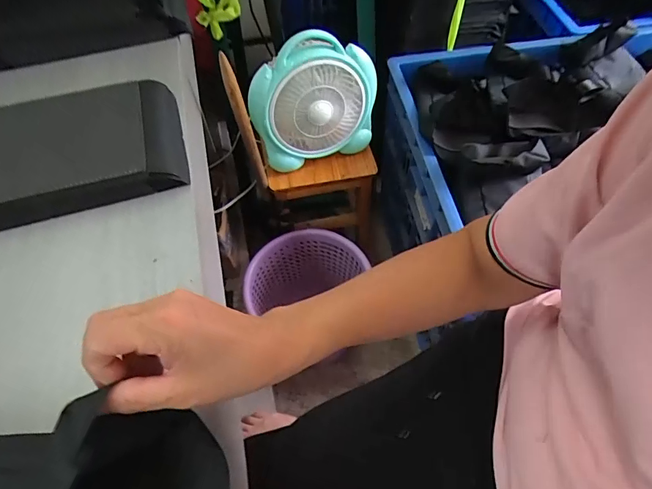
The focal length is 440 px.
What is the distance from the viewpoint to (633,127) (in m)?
0.24

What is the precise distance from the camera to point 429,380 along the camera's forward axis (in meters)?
0.47

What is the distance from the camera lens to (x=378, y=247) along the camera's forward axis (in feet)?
4.14

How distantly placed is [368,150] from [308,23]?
2.500 ft

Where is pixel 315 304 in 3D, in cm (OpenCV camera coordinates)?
(-0.8, 4.7, 33.9)

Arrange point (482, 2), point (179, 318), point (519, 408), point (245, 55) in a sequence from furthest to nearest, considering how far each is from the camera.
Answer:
point (245, 55), point (482, 2), point (519, 408), point (179, 318)

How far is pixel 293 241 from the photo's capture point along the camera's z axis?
39.02 inches

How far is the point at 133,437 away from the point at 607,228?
31.5 cm

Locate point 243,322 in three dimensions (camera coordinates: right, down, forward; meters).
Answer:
(-0.055, 0.052, 0.291)

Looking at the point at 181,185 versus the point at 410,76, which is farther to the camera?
the point at 410,76

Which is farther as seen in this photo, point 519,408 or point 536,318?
point 536,318

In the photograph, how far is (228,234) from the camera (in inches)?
36.06

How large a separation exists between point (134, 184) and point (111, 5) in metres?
0.29

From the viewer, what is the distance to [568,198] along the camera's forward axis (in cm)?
27.7

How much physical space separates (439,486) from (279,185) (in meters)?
0.60

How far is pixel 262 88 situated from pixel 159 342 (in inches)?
22.10

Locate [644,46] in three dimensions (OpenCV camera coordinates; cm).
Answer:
(70.8, -44.0, 96.8)

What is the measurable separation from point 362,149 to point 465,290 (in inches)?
23.11

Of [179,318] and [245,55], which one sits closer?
[179,318]

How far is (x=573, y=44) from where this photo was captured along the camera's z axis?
983 millimetres

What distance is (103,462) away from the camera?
0.902 feet

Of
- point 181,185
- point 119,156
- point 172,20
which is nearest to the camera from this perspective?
point 181,185

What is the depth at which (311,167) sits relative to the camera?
87.5 centimetres
